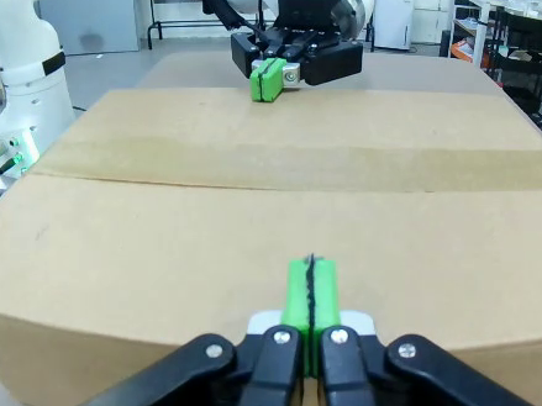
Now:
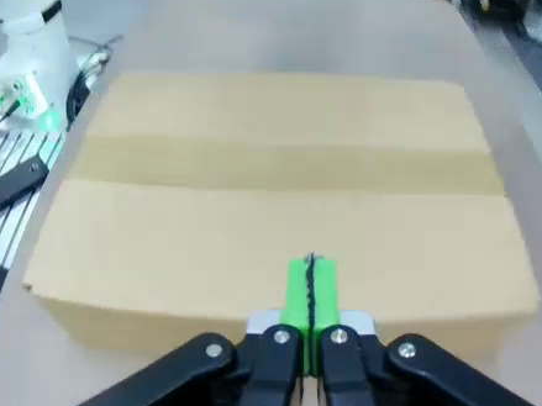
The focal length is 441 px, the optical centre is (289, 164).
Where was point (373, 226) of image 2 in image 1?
[424, 224]
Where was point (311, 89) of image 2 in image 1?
[330, 101]
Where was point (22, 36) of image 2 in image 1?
[22, 88]
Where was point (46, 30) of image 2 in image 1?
[46, 82]
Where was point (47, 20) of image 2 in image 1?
[48, 73]
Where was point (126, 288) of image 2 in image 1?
[64, 294]
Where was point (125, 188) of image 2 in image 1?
[91, 185]
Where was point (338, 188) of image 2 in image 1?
[371, 185]
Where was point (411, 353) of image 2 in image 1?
on the gripper
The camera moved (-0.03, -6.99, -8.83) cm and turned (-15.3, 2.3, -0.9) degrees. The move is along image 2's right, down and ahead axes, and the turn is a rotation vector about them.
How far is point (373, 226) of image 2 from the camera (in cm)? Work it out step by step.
Match in image 1: (424, 224)
Lens distortion: small
With the camera's turn undone = (424, 224) rotated by (15.3, -2.3, 0.9) degrees = (405, 107)
Disparity in y = 107 - 226 = -119 px
Pixels from centre = 107 - 164 = -57 px
Depth = (focal length × move down - pixels from centre × move ahead) / disparity = (441 × (-6.99) - (-57) × (-8.83)) / (-119) = (-3082.59 - 503.31) / (-119) = -3585.9 / (-119) = 30.1 cm
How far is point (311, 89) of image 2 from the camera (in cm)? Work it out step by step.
Match in image 1: (330, 101)
Lens distortion: small
With the camera's turn undone = (330, 101) rotated by (15.3, -2.3, 0.9) degrees = (317, -26)
Disparity in y = -26 - 89 = -115 px
Pixels from centre = -26 - 164 = -190 px
Depth = (focal length × move down - pixels from centre × move ahead) / disparity = (441 × (-6.99) - (-190) × (-8.83)) / (-115) = (-3082.59 - 1677.7) / (-115) = -4760.29 / (-115) = 41.4 cm
